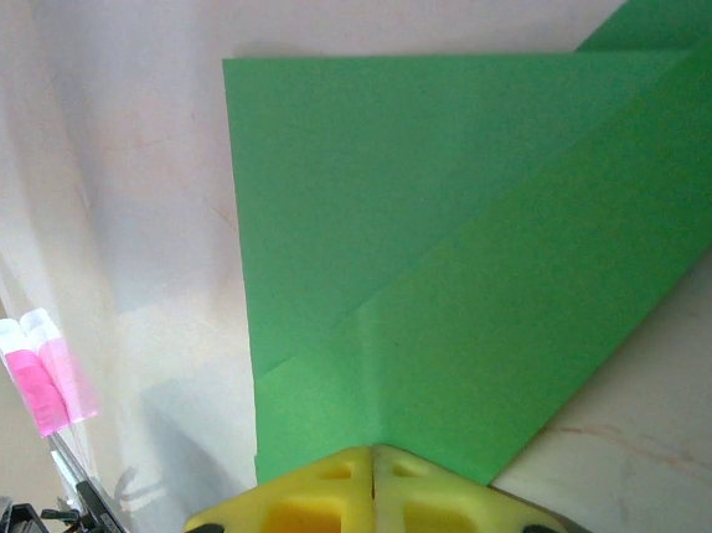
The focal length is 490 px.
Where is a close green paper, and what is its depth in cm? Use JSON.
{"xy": [558, 182], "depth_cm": 5.3}
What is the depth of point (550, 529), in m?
0.063
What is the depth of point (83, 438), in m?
0.403
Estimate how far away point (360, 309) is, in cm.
8.5
